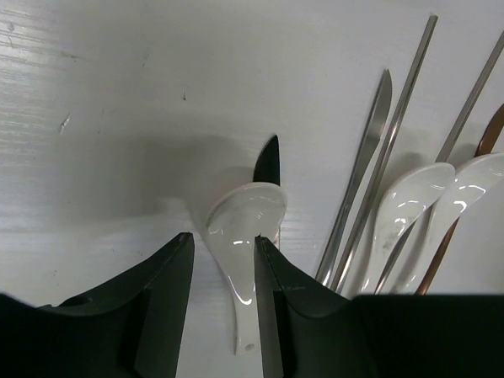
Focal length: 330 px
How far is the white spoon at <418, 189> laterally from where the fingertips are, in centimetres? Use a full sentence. The left/right gap between the gripper fingers and the white spoon at <418, 189> measures 12 centimetres to the right.
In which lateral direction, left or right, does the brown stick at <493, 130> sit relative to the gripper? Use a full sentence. Horizontally, the brown stick at <493, 130> is offset from the gripper to the right.
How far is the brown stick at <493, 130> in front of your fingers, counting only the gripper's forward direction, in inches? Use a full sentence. Ignoring sideways offset, the brown stick at <493, 130> is ahead of the fingertips along the gripper's pointing direction by 4 inches.
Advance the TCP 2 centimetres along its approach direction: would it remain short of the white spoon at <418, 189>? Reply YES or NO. YES
